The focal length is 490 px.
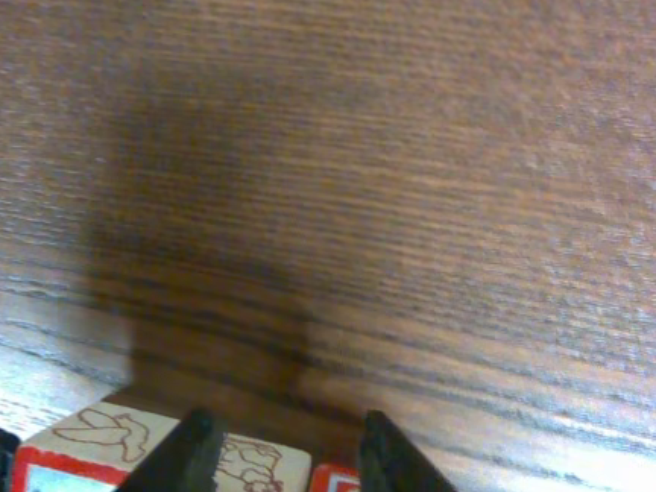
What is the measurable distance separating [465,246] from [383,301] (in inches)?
0.92

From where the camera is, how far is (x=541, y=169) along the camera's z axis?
0.119 metres

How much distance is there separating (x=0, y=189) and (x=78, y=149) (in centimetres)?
2.6

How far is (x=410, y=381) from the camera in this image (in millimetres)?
121

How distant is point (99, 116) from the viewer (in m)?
0.129

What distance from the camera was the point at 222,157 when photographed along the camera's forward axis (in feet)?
0.412

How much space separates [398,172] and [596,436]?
0.076 m

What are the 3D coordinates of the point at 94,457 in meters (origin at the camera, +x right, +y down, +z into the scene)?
(-0.048, 0.044, 0.097)

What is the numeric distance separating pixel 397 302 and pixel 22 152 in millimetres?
110

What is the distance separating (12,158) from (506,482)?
15.3 cm

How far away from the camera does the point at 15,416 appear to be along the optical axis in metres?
0.129

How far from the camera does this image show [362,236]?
0.122 m

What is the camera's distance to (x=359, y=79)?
123 mm

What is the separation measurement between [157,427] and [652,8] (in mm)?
151

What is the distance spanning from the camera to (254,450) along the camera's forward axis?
117mm

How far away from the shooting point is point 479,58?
12.1 centimetres

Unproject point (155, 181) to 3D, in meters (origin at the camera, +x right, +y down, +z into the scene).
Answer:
(-0.046, -0.017, 0.127)

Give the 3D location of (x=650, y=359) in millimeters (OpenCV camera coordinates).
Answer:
(72, 26, 117)
